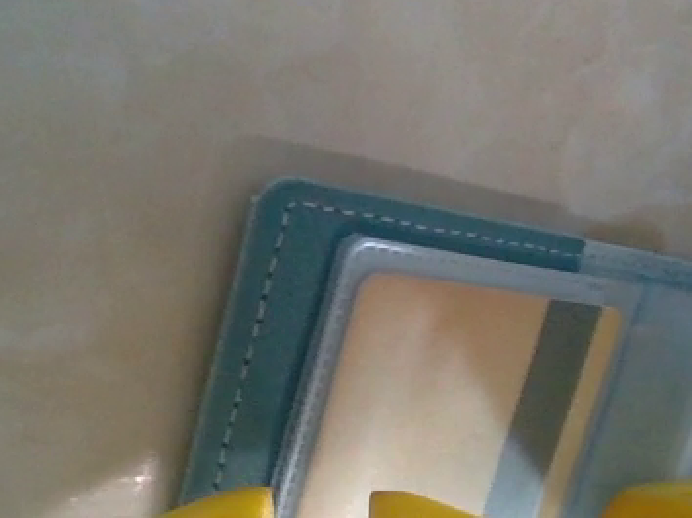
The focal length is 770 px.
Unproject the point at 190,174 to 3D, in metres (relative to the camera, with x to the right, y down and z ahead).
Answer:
(-0.019, -0.010, 0.094)

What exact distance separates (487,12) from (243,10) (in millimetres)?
38

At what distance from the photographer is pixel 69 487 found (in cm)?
9.7

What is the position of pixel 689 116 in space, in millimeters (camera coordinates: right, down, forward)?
(61, -25, 138)

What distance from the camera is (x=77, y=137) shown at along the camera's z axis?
8.6 centimetres

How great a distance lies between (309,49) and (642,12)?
0.061m

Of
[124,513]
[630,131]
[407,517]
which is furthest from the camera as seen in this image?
[630,131]

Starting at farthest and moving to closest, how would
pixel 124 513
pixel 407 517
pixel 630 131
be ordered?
pixel 630 131
pixel 124 513
pixel 407 517

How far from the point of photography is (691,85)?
13.6cm

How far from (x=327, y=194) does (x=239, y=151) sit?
1.4 cm

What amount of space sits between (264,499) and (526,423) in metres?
0.063

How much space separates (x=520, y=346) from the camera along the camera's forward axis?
12.9 centimetres

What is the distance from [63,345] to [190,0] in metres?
0.044

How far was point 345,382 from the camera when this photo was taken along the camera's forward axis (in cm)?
11.2

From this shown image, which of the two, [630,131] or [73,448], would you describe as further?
[630,131]

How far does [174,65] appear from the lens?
0.294ft

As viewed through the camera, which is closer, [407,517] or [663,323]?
[407,517]

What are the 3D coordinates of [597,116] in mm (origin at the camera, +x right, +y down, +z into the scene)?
(41, -23, 127)

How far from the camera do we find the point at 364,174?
10.7cm

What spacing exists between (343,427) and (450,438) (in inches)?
0.85

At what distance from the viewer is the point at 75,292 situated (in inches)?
3.57

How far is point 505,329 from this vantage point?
12.6 centimetres
